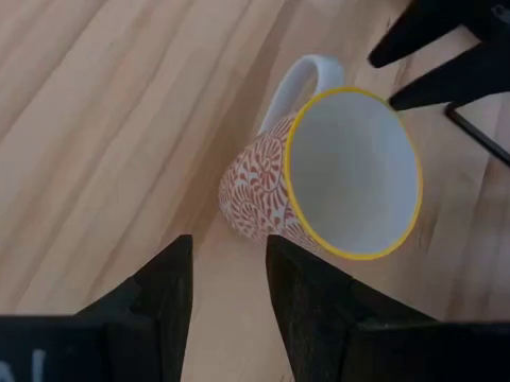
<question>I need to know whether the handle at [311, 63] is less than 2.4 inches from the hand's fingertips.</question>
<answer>no</answer>
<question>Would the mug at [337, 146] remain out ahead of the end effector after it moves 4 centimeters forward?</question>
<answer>yes</answer>
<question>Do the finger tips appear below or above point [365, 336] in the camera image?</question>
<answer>above</answer>
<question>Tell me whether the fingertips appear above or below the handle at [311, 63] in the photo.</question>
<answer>below</answer>
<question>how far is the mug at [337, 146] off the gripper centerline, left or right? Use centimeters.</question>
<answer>right: 5.9 centimeters</answer>
